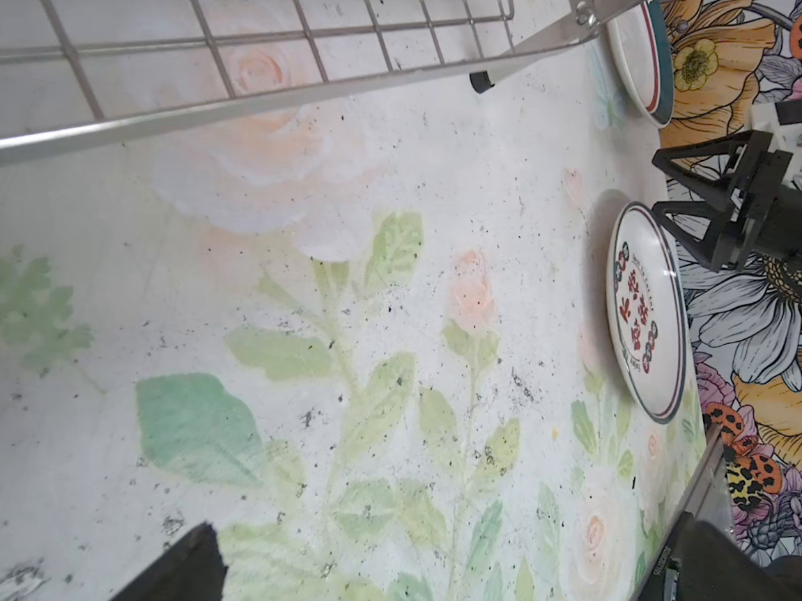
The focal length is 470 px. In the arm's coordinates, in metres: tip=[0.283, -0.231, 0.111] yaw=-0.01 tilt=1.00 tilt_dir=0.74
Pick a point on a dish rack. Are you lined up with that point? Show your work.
Dish rack: pixel (27, 30)
Going straight down, the gripper lands at: (226, 471)
Offset right in the image ≈ -0.064 m
Offset up in the image ≈ 0.126 m
Image right, in the arm's axes = (cos(yaw), sin(yaw)) = (cos(-0.01), sin(-0.01)) = (1.000, -0.010)
Image up, in the arm's axes = (-sin(yaw), cos(yaw)) = (0.010, 1.000)
Move = offset right × image right + offset up × image up = -0.064 × (1.000, -0.010) + 0.126 × (0.010, 1.000) = (-0.063, 0.127) m
New position = tip + move = (0.283, -0.231) + (-0.063, 0.127) = (0.220, -0.104) m
Length of the move = √((-0.063)² + 0.127²) = 0.142 m
Lined up (within 0.02 m)? 0.142 ≥ 0.02, so no
